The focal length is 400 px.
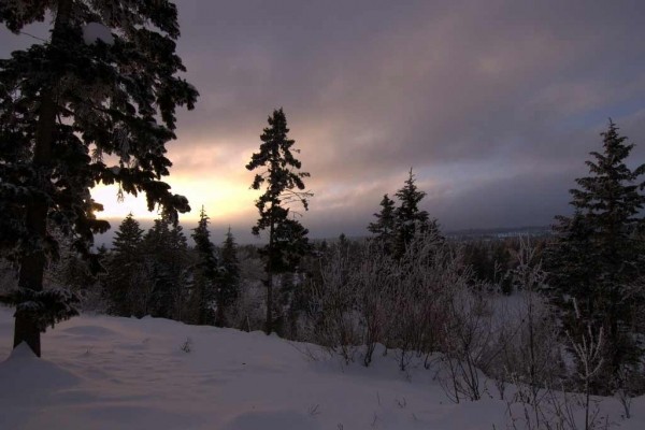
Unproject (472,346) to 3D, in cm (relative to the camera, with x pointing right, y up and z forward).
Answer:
(259, -227, 688)

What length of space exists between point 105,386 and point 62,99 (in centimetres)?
470

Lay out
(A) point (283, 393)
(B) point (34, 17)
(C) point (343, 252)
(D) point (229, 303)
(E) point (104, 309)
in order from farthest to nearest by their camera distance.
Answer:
(D) point (229, 303) > (E) point (104, 309) > (C) point (343, 252) > (B) point (34, 17) > (A) point (283, 393)

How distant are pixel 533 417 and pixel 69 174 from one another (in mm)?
7351

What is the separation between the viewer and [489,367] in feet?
24.3

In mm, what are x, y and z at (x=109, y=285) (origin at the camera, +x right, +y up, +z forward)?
(-17183, -5670, 32094)

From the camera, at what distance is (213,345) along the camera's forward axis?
1071 cm

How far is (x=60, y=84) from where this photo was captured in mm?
6156

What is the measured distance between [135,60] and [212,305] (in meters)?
38.2

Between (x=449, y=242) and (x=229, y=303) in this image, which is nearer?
(x=449, y=242)

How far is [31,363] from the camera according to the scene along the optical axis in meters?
5.65

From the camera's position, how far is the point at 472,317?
5848 mm

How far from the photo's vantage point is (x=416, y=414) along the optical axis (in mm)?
4766

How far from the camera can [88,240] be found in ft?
23.8

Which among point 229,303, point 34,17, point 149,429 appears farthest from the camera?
point 229,303

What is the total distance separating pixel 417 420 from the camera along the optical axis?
14.9 ft

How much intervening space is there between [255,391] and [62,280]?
5.75 metres

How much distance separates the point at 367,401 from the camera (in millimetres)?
5305

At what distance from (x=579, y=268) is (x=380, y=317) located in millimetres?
15635

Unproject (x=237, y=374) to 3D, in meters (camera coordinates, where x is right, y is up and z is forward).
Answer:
(-1.52, -2.83, 7.08)

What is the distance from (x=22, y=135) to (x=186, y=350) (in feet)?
17.9

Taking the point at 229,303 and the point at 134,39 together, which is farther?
the point at 229,303

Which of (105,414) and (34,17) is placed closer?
(105,414)
